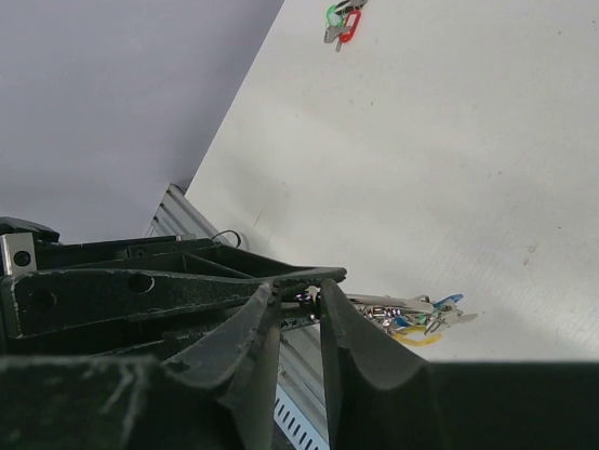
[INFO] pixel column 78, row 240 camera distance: 76.2 cm.
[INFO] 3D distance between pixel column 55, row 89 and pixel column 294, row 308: 63.6 cm.
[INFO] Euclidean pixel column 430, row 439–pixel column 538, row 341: 38.0 cm.
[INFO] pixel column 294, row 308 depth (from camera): 16.5 cm.
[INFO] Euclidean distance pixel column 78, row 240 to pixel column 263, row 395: 78.2 cm.
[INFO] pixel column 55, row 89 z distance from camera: 63.2 cm.
